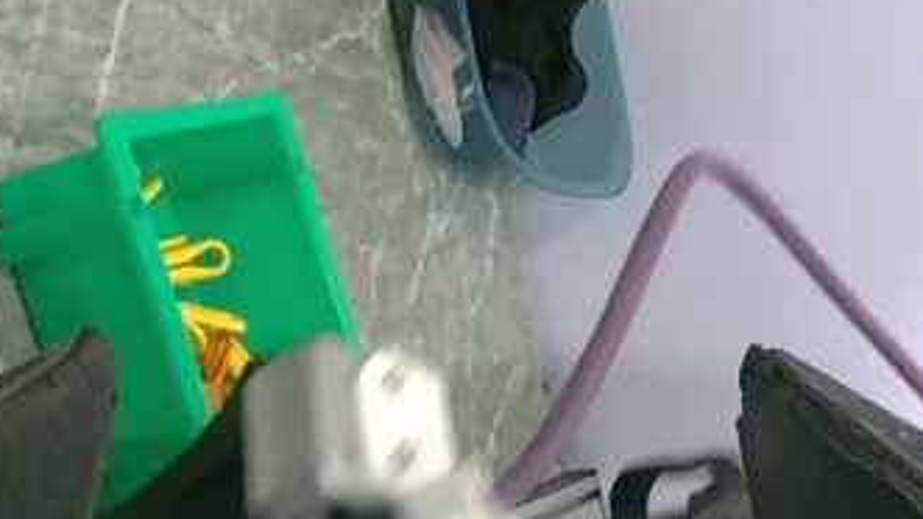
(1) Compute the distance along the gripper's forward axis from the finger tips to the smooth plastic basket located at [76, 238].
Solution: 18.2cm from the fingertips.
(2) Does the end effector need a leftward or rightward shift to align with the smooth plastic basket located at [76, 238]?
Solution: left
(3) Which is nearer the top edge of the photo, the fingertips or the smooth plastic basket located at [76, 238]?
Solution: The smooth plastic basket located at [76, 238] is closer to the top edge than the fingertips.
